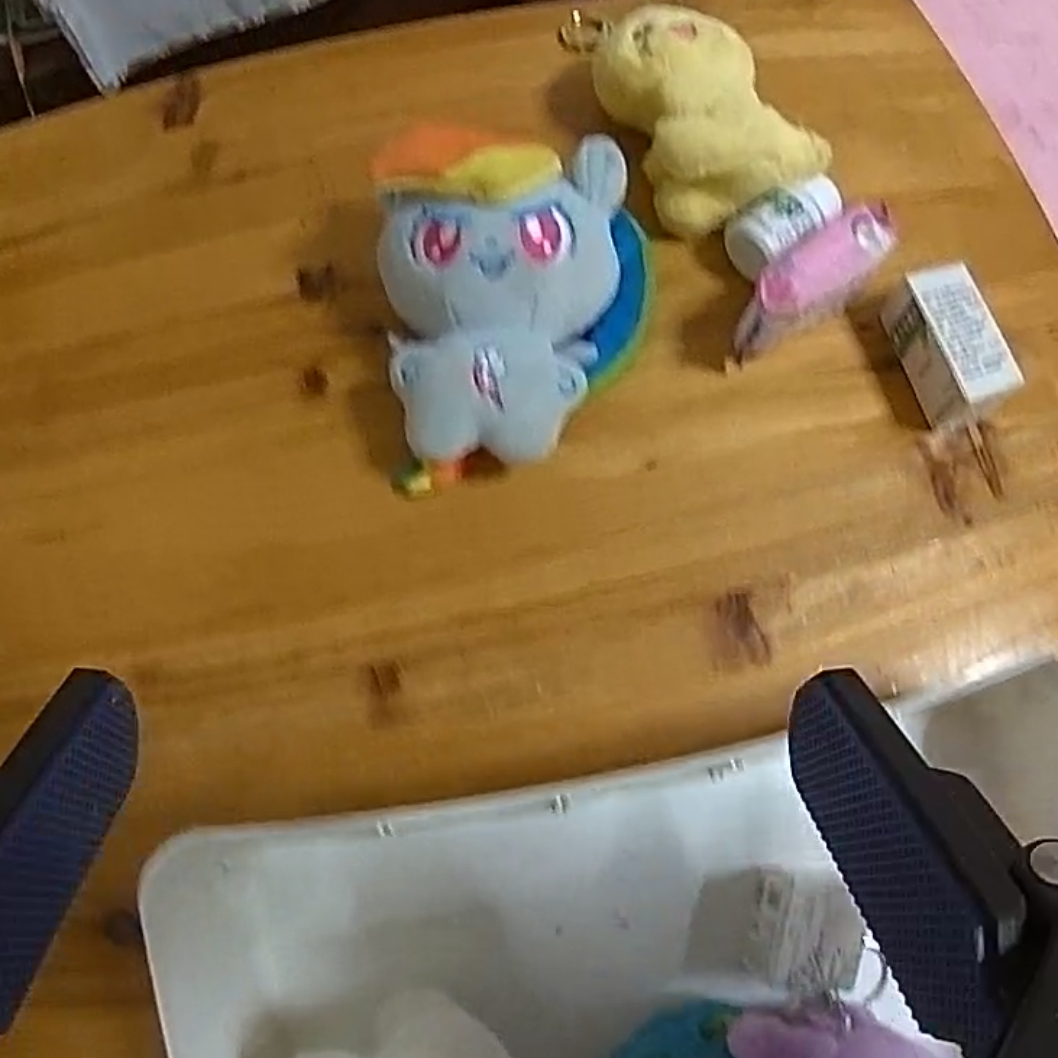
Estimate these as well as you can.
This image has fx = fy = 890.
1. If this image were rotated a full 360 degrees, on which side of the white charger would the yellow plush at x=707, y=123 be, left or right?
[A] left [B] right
A
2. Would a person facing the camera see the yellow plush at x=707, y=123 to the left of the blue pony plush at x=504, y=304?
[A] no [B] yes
B
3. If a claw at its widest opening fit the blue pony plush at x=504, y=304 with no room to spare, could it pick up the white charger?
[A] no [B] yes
B
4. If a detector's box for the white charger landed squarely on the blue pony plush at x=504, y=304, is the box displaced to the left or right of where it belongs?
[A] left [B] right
A
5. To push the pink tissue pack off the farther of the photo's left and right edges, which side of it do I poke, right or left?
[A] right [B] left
A
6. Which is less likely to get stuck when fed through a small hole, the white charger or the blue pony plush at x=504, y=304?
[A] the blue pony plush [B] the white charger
B
